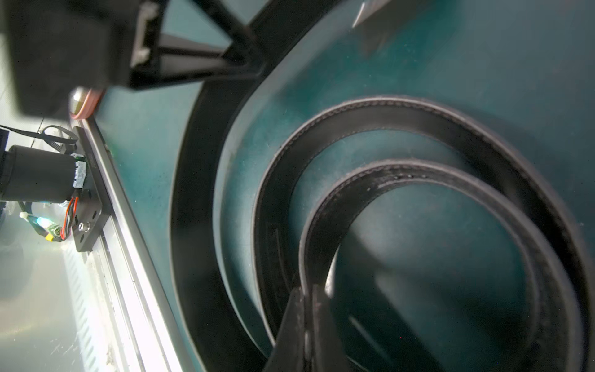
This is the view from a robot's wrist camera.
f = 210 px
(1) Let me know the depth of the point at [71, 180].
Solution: 26.5 centimetres or so.
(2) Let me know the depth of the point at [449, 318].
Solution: 9.4 centimetres or so.
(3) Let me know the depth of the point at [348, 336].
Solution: 10.9 centimetres or so.
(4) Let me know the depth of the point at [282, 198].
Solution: 14.0 centimetres or so.
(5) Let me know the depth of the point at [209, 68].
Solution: 12.2 centimetres or so.
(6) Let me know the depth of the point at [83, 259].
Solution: 26.7 centimetres or so.
